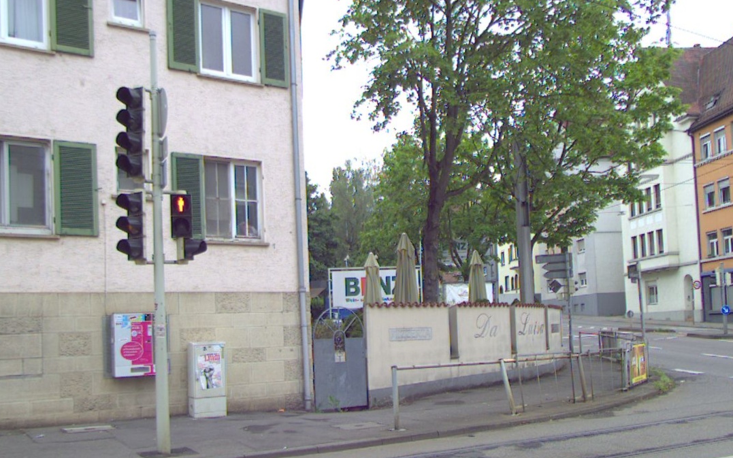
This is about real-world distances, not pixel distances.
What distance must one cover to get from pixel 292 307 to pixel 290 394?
1602 mm

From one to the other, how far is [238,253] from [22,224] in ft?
12.2

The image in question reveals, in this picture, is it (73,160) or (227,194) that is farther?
(227,194)

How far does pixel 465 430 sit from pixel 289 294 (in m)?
4.63

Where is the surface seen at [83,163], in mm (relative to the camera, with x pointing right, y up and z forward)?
(-4731, 1052, 11036)

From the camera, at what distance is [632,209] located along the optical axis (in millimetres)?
56494

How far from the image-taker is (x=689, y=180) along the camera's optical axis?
50.7 metres

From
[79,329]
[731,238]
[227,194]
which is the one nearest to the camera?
[79,329]

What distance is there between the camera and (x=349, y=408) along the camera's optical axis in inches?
473

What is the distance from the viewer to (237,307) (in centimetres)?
1222

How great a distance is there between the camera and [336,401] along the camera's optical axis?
1334 centimetres

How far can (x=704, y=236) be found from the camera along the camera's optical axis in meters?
49.4

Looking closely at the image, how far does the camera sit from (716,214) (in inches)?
1884

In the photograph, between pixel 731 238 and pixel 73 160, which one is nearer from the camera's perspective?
pixel 73 160

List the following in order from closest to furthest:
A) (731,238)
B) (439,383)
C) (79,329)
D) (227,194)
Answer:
(79,329) < (227,194) < (439,383) < (731,238)

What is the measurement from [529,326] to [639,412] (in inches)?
301

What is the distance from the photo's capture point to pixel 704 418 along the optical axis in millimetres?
10117

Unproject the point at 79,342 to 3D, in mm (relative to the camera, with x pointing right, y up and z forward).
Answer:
(-4723, -1776, 10597)

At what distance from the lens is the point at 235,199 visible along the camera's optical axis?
13054 millimetres

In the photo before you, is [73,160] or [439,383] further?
[439,383]

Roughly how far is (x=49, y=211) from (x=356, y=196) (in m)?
57.4

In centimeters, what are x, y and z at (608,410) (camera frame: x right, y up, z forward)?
(409, -296, 1143)

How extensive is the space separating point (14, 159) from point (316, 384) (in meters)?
6.69
